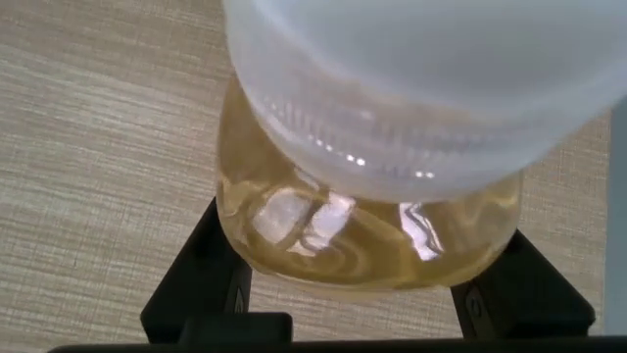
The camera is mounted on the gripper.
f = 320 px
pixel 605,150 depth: 23.7 cm.
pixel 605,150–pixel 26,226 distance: 39.0 cm.
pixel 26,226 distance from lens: 18.4 cm.
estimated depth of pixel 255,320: 6.2 cm.
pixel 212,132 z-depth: 20.4 cm.
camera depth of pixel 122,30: 21.0 cm.
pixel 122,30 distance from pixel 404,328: 26.3 cm.
